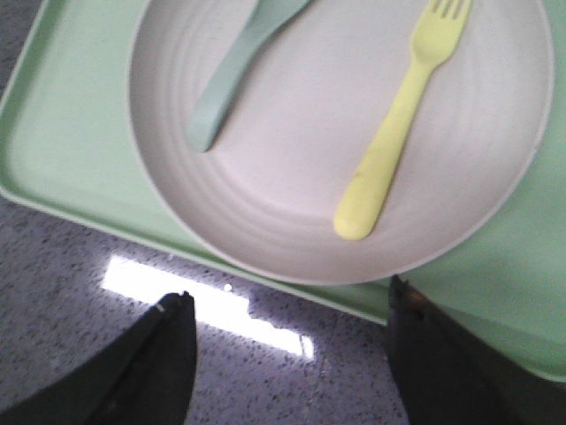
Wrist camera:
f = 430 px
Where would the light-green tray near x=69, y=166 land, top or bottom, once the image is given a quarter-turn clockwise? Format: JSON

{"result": "top"}

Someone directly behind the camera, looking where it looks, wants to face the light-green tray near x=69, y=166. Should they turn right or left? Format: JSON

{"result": "left"}

